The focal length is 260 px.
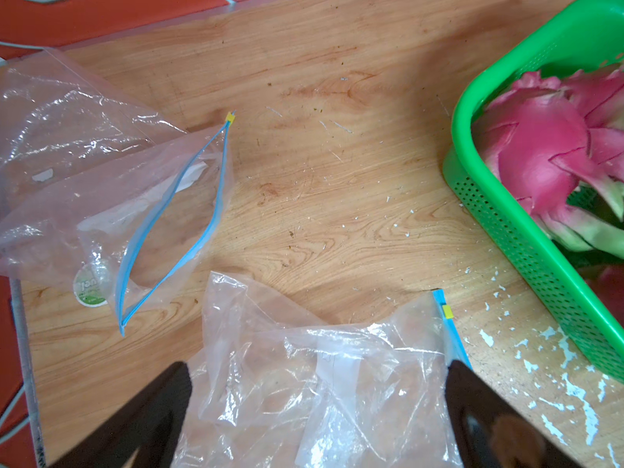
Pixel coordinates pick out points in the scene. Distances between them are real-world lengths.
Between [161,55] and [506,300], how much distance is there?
1.696ft

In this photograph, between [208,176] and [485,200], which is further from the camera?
[208,176]

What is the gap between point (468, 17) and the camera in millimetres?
363

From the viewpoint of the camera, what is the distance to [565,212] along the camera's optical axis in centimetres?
24.6

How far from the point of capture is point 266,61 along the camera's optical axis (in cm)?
34.1

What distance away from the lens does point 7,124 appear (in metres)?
0.317

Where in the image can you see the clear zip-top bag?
(321, 385)

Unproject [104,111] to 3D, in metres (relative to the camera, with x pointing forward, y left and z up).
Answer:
(0.324, 0.257, 0.142)

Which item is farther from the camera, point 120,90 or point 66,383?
point 120,90

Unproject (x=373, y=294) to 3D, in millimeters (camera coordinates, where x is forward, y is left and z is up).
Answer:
(304, -71, -65)

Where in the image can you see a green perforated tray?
(511, 227)

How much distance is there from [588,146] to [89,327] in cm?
52.1

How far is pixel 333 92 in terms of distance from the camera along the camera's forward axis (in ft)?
1.109

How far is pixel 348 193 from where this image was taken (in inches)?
12.59

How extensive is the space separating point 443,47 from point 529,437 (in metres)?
0.429

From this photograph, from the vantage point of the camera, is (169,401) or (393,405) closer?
(169,401)

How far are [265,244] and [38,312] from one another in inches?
9.97

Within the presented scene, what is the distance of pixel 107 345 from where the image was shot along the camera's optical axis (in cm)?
28.7

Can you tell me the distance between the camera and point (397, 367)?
294 millimetres
